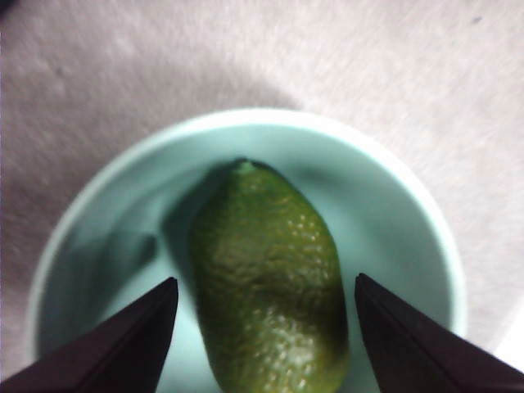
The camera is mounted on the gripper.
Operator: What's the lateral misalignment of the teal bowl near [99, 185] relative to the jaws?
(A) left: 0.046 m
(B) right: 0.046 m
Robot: (A) left: 0.046 m
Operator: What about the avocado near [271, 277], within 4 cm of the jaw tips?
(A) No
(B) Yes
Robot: (B) Yes
